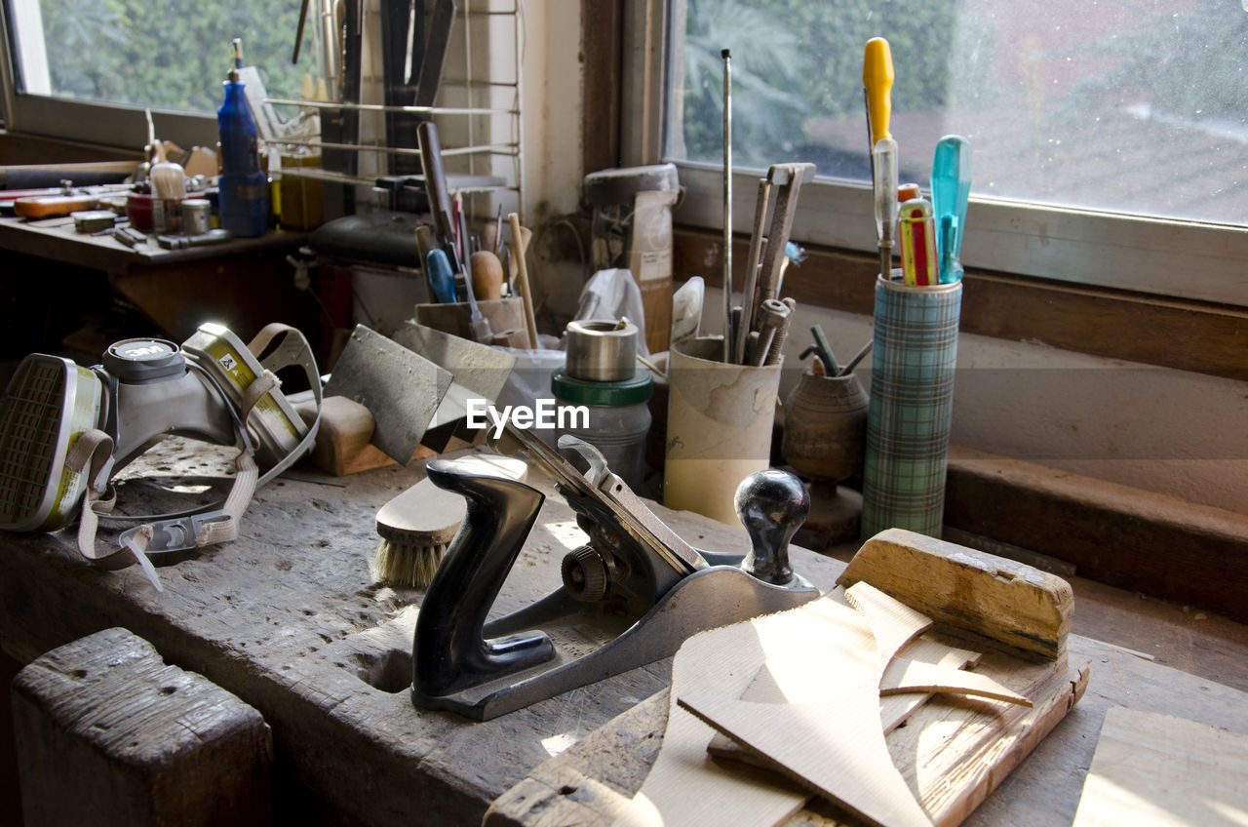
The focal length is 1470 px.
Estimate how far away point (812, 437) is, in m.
1.145
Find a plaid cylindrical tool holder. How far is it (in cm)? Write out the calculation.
Location: (909, 406)
Edges: (901, 526), (918, 286)
Size in the image = sqrt((918 - 901)^2 + (526 - 286)^2) = 241 px
True size ≈ 17.7 cm
Distance from the camera = focal length * true size / size in the image = 1470 * 17.7 / 241 = 108.0 cm
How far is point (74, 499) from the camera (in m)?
0.917
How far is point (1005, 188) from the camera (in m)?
1.184
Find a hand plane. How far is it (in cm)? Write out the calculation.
Location: (596, 588)
Edges: (415, 626), (805, 517)
Size in the image = sqrt((805 - 415)^2 + (626 - 517)^2) = 405 px
True size ≈ 22.4 cm
Distance from the camera = focal length * true size / size in the image = 1470 * 22.4 / 405 = 81.3 cm
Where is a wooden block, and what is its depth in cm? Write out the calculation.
Location: (968, 588)
Edges: (856, 554), (1069, 623)
Size in the image = sqrt((1069 - 856)^2 + (623 - 554)^2) = 224 px
True size ≈ 12.3 cm
Distance from the camera = focal length * true size / size in the image = 1470 * 12.3 / 224 = 80.7 cm
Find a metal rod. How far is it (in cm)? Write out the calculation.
Location: (726, 207)
Edges: (726, 49), (729, 361)
Size in the image = sqrt((729 - 726)^2 + (361 - 49)^2) = 312 px
True size ≈ 22.5 cm
Distance from the camera = focal length * true size / size in the image = 1470 * 22.5 / 312 = 106.0 cm
